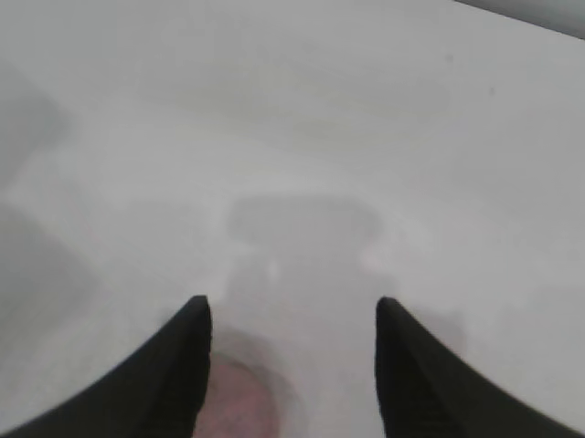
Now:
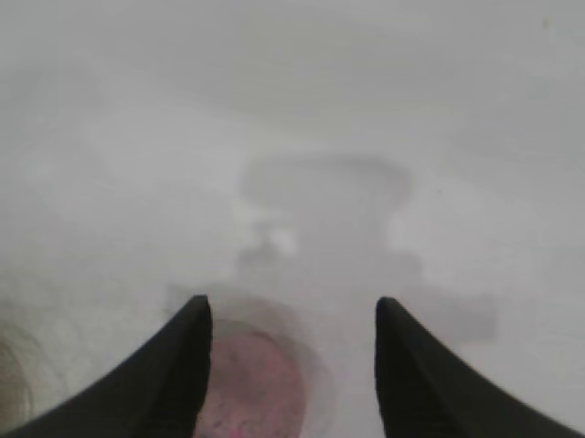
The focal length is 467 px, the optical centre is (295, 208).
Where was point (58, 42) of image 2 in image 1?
[57, 91]
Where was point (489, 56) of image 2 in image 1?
[445, 114]
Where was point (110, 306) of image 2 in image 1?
[96, 336]
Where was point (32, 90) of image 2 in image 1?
[31, 134]
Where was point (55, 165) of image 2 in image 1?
[49, 203]
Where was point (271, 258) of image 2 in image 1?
[249, 292]
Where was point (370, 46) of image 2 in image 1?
[342, 103]
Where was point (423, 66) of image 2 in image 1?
[388, 121]
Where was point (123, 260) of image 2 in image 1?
[111, 293]
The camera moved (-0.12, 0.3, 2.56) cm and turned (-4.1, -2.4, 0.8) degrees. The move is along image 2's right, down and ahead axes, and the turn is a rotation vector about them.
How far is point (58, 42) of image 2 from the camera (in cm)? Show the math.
In image 1: (57, 91)
Lens distortion: small
Without the rotation = (57, 91) rotated by (4.1, 2.4, -0.8) degrees = (75, 61)
Parallax in y = 61 − 42 = 19 px
Pixels from centre = 61 − 208 = -147 px
Depth = (focal length × move down − pixels from centre × move ahead) / parallax = (467 × 0.3 − (-147) × 2.56) / 19 = (140.1 − (-376.32)) / 19 = 516.42 / 19 = 27.2 cm
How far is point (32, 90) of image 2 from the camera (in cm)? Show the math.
In image 1: (31, 134)
Lens distortion: small
Without the rotation = (31, 134) rotated by (4.1, 2.4, -0.8) degrees = (52, 105)
Parallax in x = 52 − 32 = 20 px
Pixels from centre = 52 − 295 = -243 px
Depth = (focal length × move right − pixels from centre × move ahead) / parallax = (467 × (-0.12) − (-243) × 2.56) / 20 = (-56.04 − (-622.08)) / 20 = 566.04 / 20 = 28.3 cm
